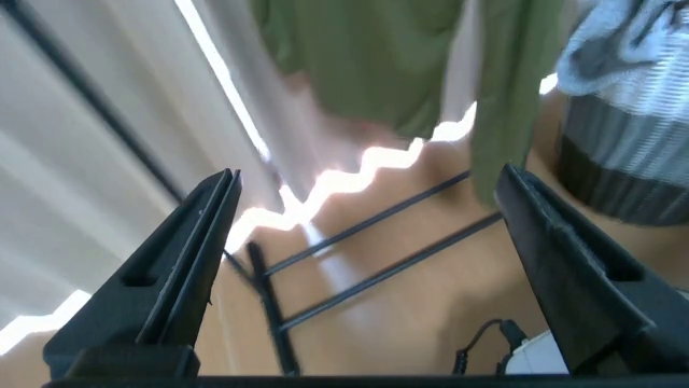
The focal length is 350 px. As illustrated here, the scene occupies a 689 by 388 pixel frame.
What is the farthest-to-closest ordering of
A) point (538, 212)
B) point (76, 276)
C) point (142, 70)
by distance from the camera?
point (76, 276), point (142, 70), point (538, 212)

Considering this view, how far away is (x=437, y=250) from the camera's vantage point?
2.870ft

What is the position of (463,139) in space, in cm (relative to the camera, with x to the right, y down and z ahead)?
(38.0, -16.5, 108.7)

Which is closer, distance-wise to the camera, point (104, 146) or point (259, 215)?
point (104, 146)

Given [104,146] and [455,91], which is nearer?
[104,146]

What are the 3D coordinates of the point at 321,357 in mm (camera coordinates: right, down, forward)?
(-43, 368, 784)

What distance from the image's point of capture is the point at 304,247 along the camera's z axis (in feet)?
3.155

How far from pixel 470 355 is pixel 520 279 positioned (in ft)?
0.702

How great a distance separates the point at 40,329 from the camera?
3.149 feet

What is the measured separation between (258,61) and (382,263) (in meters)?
0.549

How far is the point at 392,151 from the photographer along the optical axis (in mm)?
1082

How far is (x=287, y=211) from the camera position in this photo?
999 mm

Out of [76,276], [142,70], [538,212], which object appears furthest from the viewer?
[76,276]

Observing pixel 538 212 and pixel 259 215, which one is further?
pixel 259 215

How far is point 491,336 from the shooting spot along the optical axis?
0.744 m

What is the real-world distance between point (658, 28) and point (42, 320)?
145.4 cm

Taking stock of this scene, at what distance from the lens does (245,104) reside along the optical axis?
29.43 inches

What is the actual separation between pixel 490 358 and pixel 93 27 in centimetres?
94.6

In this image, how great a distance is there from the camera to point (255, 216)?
970 millimetres

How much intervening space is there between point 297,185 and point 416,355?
0.506 metres

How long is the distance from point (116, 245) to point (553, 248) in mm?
977

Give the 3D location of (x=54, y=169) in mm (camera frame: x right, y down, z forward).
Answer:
(-551, -44, 671)

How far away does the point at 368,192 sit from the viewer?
1.027 m
